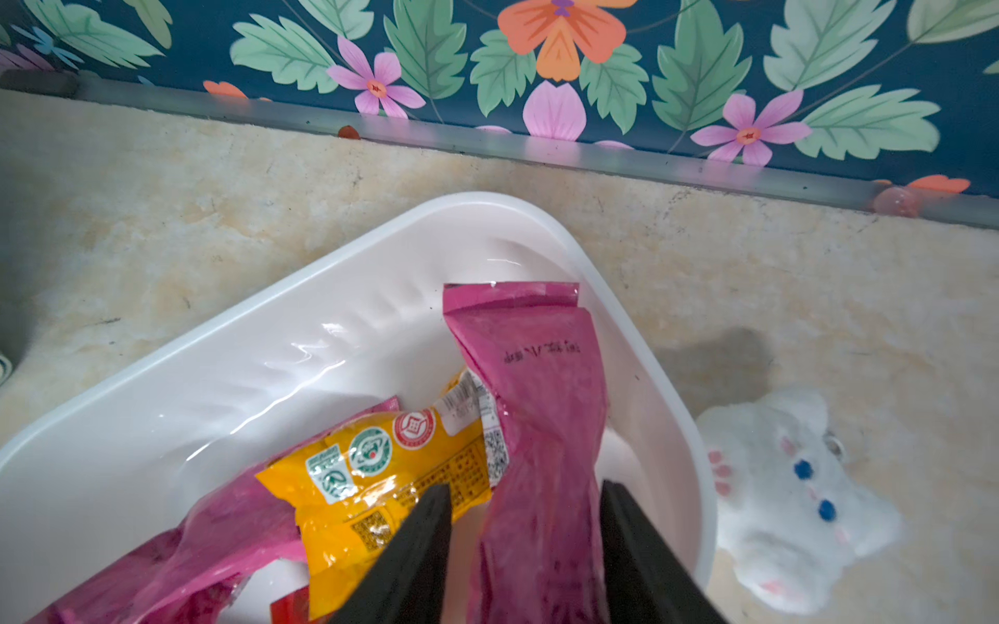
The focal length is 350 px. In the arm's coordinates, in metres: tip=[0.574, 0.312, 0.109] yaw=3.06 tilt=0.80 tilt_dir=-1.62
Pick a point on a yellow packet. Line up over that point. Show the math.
Yellow packet: at (378, 487)
Spot straight below the gripper: (512, 505)
Gap right in the picture ≈ -0.048 m
Gap up in the picture ≈ 0.001 m
Picture right, in the arm's axes = (cos(yaw), sin(yaw)) = (cos(3.06), sin(3.06)) = (-0.997, 0.082)
Picture up, in the arm's axes = (-sin(yaw), cos(yaw)) = (-0.082, -0.997)
Move = gap right × picture right + gap up × picture up = -0.048 × (-0.997, 0.082) + 0.001 × (-0.082, -0.997) = (0.048, -0.005) m
Target = tip + move = (0.574, 0.312) + (0.048, -0.005) = (0.622, 0.307) m
Length of the move = √(0.048² + (-0.005)²) = 0.048 m
Lined up before moving (within 0.02 m)? 0.048 ≥ 0.02, so no
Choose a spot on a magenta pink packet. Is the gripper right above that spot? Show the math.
Magenta pink packet: at (539, 412)
Spot straight below the gripper: (512, 505)
Gap right in the picture ≈ 0.008 m
Gap up in the picture ≈ 0.023 m
Picture right, in the arm's axes = (cos(yaw), sin(yaw)) = (cos(3.06), sin(3.06)) = (-0.997, 0.082)
Picture up, in the arm's axes = (-sin(yaw), cos(yaw)) = (-0.082, -0.997)
Move = gap right × picture right + gap up × picture up = 0.008 × (-0.997, 0.082) + 0.023 × (-0.082, -0.997) = (-0.010, -0.022) m
Target = tip + move = (0.574, 0.312) + (-0.010, -0.022) = (0.564, 0.290) m
Length of the move = √((-0.010)² + (-0.022)²) = 0.024 m
Lined up (within 0.02 m)? 0.024 ≥ 0.02, so no
